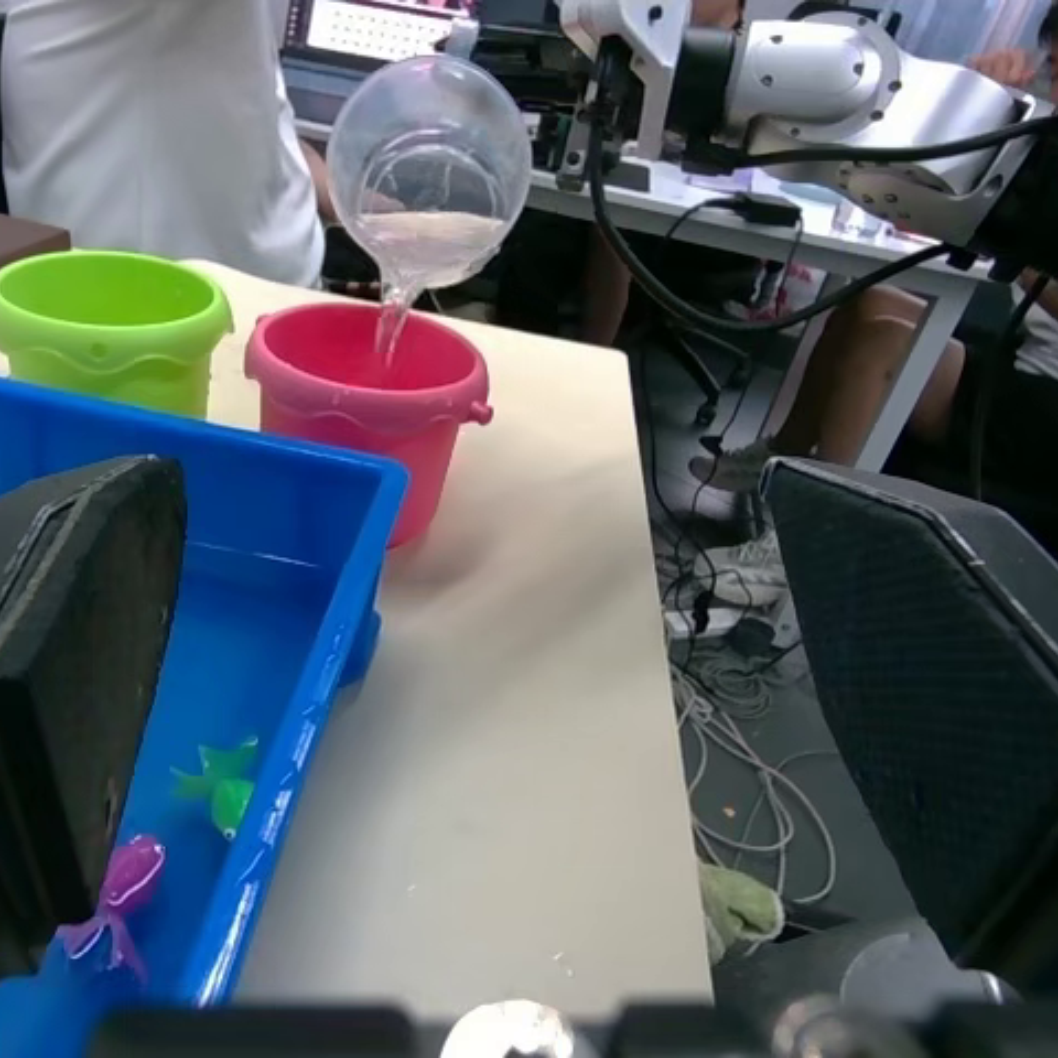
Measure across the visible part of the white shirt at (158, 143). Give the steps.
Actual size ~ 30.7 cm
Edges: (5, 143), (298, 143)
Apparent size = 298 - 5 = 293 px
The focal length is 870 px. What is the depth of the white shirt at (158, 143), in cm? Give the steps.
Depth = focal length * actual size / apparent size = 870 * 30.7 / 293 = 91.2 cm
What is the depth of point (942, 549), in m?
0.068
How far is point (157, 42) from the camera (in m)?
0.849
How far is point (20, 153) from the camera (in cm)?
89.9
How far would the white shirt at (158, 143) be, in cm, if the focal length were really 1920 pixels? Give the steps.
Depth = focal length * actual size / apparent size = 1920 * 30.7 / 293 = 201.2 cm
